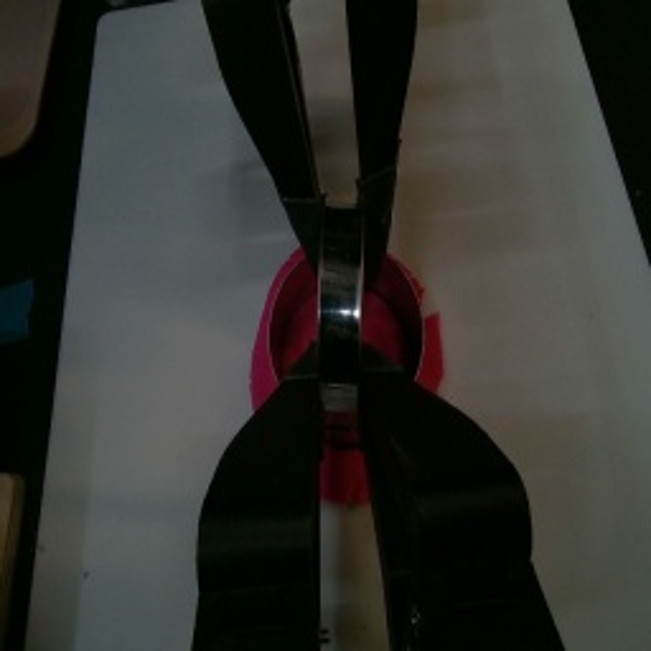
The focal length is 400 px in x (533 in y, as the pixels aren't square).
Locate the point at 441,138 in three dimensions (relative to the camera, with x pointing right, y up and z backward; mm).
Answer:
(59, 73, -204)

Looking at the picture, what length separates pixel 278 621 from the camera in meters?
0.07

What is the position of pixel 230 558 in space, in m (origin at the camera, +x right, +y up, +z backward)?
(-0.017, -0.031, -0.070)

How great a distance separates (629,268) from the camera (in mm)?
185

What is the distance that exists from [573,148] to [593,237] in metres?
0.04

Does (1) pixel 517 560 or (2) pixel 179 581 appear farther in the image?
(2) pixel 179 581

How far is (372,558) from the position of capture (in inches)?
6.37

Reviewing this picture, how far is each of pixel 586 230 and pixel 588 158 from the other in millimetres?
30

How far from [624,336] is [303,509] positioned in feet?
0.58

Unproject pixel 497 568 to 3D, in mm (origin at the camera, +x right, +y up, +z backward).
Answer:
(31, -33, -71)

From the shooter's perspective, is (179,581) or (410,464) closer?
(410,464)

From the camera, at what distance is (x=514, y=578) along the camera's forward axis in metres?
0.07

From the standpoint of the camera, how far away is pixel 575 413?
0.567 ft

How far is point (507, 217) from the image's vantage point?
0.19 m

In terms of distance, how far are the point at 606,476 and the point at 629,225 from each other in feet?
0.30

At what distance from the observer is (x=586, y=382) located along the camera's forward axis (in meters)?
0.17

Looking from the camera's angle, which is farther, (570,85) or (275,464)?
(570,85)

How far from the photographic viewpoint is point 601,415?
172 millimetres

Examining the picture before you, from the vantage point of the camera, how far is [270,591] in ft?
0.23

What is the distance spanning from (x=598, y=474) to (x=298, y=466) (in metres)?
0.15

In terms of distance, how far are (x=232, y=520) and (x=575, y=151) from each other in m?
0.21
